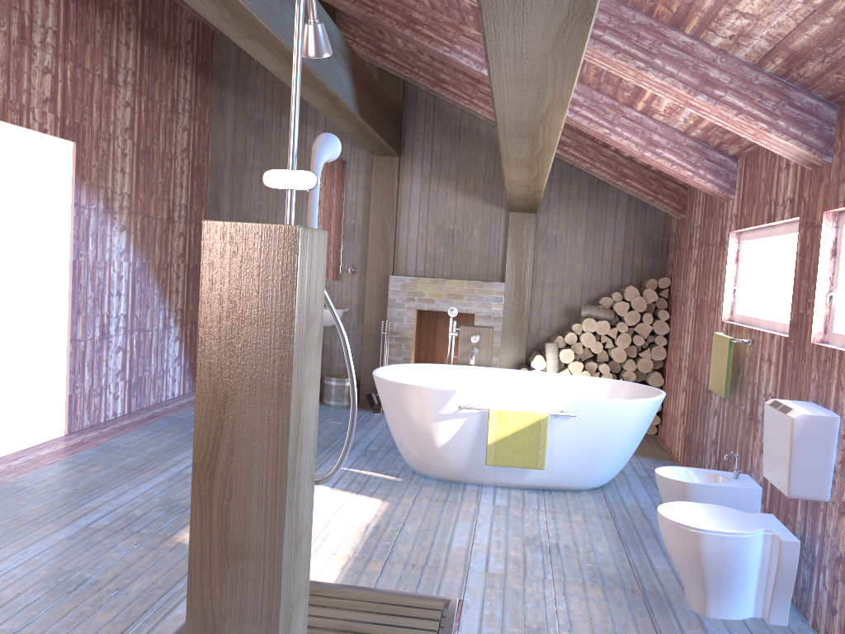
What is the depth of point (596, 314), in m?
6.65
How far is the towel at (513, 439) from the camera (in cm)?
450.2
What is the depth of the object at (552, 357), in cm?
671.6
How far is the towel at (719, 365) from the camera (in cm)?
443.2
